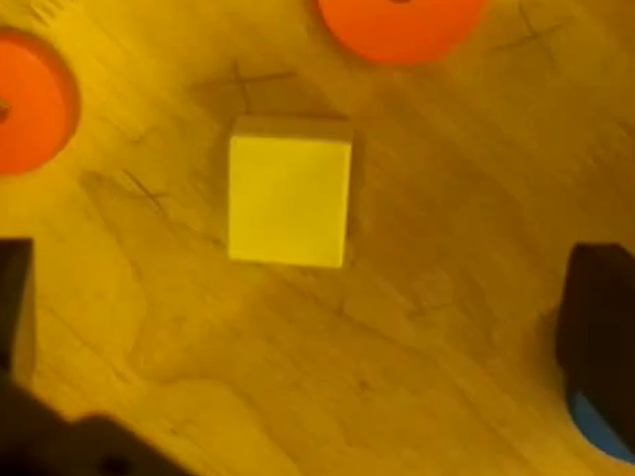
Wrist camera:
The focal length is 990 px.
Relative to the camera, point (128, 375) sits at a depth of 27.6 cm.
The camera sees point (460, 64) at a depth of 23.2 cm.
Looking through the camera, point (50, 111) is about 23.2 cm away.
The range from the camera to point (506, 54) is 23.1 cm.
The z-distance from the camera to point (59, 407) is 28.3 cm.
